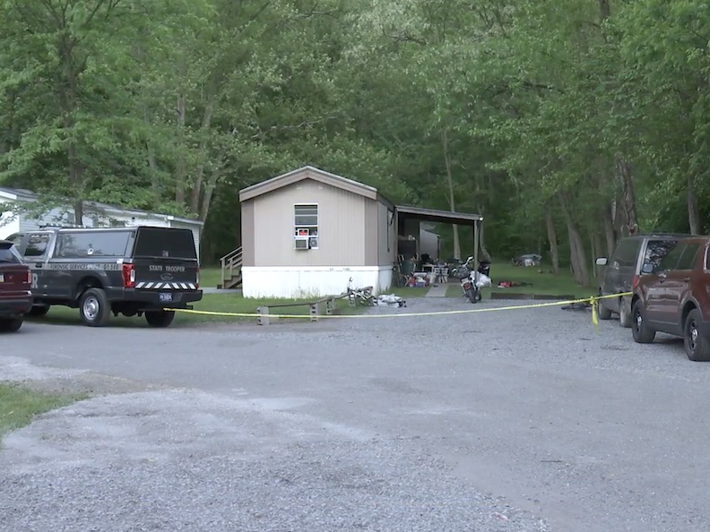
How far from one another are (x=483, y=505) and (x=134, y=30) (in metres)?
21.3

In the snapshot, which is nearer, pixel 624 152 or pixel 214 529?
pixel 214 529

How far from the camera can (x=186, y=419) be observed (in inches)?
389

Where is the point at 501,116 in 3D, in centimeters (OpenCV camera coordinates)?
(437, -446, 3168)

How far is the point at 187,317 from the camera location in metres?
24.5

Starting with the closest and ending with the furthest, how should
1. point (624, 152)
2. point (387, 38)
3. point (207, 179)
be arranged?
point (624, 152) < point (387, 38) < point (207, 179)

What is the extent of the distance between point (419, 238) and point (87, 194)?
1224 inches

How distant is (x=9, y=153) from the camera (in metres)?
26.0

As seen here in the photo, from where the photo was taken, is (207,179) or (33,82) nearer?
(33,82)

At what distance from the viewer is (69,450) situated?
27.5 ft

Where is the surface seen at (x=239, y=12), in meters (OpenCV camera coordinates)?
(-4.71, -10.36, 43.30)

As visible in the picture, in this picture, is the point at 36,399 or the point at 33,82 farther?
the point at 33,82

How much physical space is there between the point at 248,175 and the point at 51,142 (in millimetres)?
20080

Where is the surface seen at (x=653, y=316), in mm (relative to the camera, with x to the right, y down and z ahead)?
(4700, 796, 16716)

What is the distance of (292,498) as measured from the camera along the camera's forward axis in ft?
22.6

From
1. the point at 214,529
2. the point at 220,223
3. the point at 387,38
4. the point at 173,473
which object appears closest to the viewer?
the point at 214,529

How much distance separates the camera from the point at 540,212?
5179 centimetres

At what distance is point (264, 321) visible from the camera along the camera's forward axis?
860 inches

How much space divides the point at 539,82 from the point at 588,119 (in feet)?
18.6

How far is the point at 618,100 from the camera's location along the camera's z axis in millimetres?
22300

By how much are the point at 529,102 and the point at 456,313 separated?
10286 mm

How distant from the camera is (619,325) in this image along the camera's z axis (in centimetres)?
2119

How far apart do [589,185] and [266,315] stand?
19.8 metres
